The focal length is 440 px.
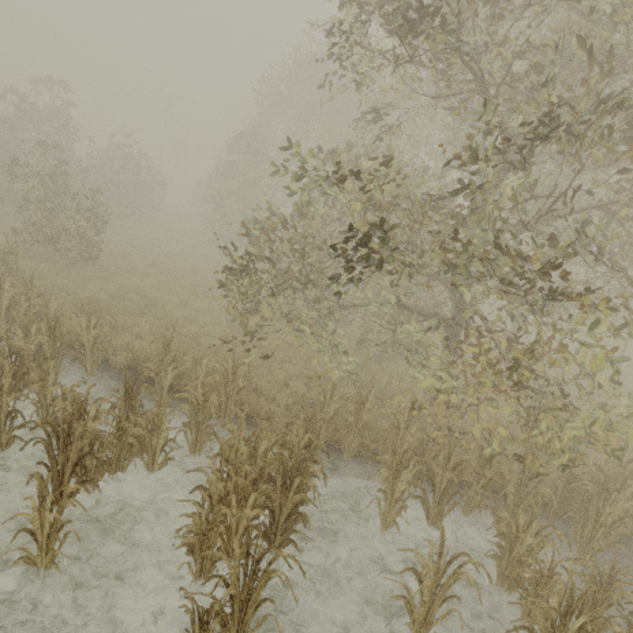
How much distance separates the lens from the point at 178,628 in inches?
207

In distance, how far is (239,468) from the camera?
21.4ft

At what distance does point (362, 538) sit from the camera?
727 centimetres

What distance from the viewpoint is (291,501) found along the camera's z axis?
6.07 m

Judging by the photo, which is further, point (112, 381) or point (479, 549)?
point (112, 381)

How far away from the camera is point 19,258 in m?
12.1

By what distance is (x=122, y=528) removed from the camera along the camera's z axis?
639cm

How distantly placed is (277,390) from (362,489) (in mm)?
3247

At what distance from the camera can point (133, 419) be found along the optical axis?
684 cm

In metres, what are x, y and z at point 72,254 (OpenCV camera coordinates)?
(-9.02, -2.31, 15.49)

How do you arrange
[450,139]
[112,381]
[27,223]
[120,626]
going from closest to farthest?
[120,626], [112,381], [450,139], [27,223]

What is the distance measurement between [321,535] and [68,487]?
3897mm

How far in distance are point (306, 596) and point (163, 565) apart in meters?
1.99

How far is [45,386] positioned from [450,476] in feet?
22.8

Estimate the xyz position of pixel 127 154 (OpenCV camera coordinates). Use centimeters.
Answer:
(-1103, -942, 2436)

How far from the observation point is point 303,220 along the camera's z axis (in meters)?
8.62

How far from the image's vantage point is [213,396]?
733 centimetres

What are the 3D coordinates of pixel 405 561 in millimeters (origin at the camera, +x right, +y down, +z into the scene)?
(1355, 3775, 7014)

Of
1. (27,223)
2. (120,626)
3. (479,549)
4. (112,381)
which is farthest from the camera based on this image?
(27,223)

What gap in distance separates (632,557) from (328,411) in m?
5.86

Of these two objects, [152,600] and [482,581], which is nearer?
[152,600]

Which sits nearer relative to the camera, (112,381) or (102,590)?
(102,590)

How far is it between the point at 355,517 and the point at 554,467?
5555 mm
